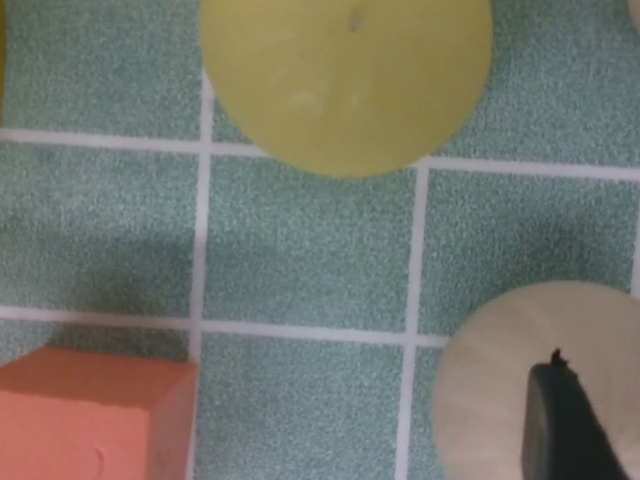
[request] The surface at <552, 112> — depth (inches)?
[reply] About 6.3 inches from the camera.
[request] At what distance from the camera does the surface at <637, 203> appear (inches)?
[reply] The camera is 6.3 inches from the surface at <637, 203>.
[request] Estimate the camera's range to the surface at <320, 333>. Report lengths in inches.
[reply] About 6.6 inches.
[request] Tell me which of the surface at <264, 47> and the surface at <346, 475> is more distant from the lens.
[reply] The surface at <346, 475> is farther.
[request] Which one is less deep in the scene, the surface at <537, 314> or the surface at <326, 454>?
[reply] Closer: the surface at <537, 314>
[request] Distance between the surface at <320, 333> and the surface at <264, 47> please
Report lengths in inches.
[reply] Looks like 2.6 inches.
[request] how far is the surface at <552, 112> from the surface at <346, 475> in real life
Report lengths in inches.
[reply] It's about 3.6 inches.
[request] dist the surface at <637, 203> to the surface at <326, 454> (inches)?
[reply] 3.5 inches or so.
